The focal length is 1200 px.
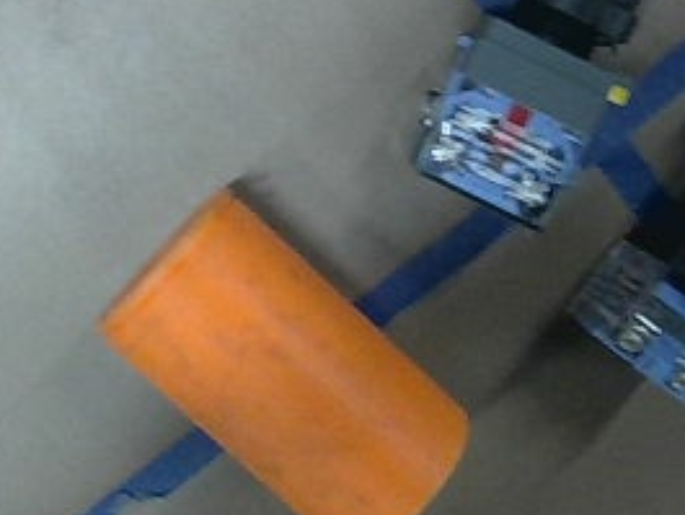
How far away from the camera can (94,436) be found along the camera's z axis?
0.308 meters

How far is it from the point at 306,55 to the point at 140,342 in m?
0.083

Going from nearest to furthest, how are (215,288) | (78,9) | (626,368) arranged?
(215,288) → (78,9) → (626,368)

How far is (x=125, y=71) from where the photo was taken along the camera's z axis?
0.291 meters

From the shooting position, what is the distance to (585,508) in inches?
12.62

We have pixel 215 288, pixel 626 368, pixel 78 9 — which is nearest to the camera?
pixel 215 288

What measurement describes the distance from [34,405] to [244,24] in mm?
110

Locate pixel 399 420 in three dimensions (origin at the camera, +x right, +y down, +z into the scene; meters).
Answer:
(0.013, 0.037, 0.269)

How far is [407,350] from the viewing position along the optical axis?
0.309 metres

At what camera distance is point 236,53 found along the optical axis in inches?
11.51

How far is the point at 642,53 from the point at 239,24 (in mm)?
100

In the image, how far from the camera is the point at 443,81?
0.297m

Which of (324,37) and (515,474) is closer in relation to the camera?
(324,37)

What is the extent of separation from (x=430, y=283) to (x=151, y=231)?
0.072 metres

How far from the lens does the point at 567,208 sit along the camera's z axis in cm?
30.5

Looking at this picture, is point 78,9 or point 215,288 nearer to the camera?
point 215,288

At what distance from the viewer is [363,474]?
0.875ft

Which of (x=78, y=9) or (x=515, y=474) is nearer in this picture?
(x=78, y=9)

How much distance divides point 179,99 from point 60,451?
96 millimetres

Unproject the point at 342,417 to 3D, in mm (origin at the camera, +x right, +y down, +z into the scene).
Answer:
(0, 35, 265)

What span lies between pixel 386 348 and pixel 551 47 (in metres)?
0.077

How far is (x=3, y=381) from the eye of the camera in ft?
0.996

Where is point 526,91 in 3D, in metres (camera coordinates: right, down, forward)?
(0.041, -0.037, 0.269)
